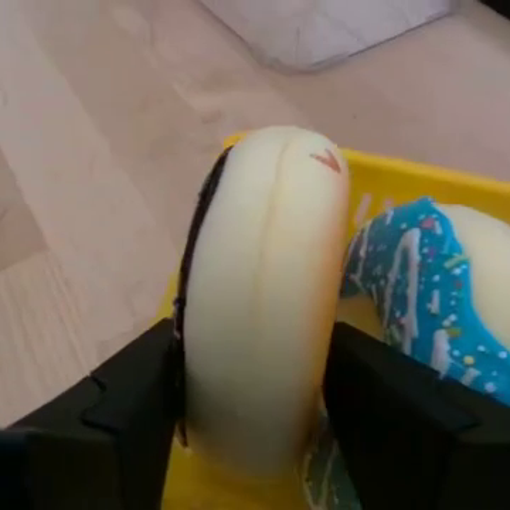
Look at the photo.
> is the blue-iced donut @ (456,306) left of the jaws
No.
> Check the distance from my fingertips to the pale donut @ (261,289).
0.037 metres.
